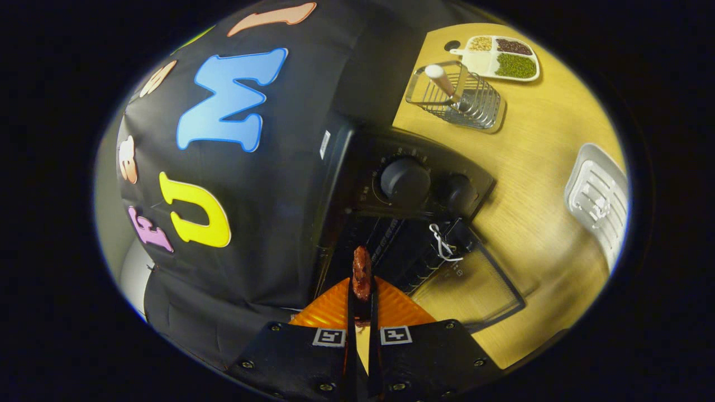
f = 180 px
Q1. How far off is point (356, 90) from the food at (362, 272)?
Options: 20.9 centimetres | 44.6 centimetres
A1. 44.6 centimetres

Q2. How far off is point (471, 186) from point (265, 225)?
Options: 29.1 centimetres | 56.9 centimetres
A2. 56.9 centimetres

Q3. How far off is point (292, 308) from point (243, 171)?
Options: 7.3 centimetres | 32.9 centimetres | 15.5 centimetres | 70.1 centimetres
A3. 70.1 centimetres

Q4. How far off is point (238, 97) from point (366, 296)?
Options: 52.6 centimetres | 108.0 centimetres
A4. 52.6 centimetres

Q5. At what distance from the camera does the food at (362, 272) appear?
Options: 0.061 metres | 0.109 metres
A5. 0.109 metres

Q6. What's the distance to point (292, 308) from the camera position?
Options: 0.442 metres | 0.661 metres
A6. 0.661 metres

